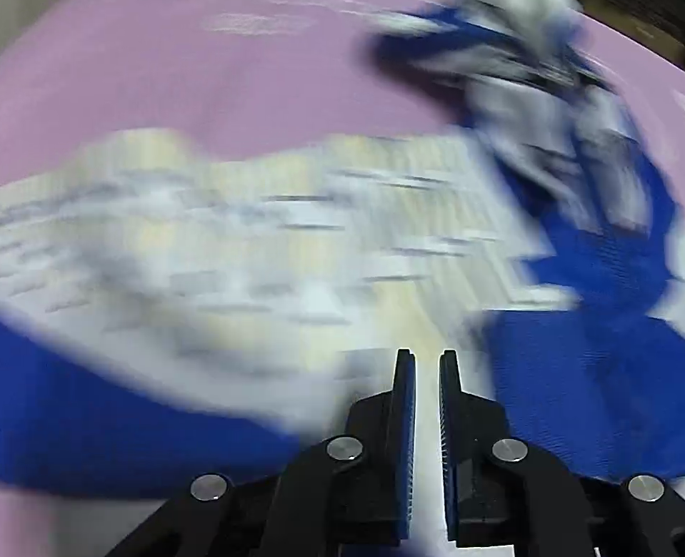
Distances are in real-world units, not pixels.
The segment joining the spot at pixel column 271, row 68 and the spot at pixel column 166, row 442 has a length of 0.217 m.
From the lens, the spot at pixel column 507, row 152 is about 0.229 m away.
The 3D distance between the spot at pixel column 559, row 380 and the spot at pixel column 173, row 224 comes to 0.169 m.
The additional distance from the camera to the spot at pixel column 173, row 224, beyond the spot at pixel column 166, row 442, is 0.032 m.
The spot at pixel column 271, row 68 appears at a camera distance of 0.250 m.
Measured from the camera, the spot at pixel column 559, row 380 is 0.162 m away.
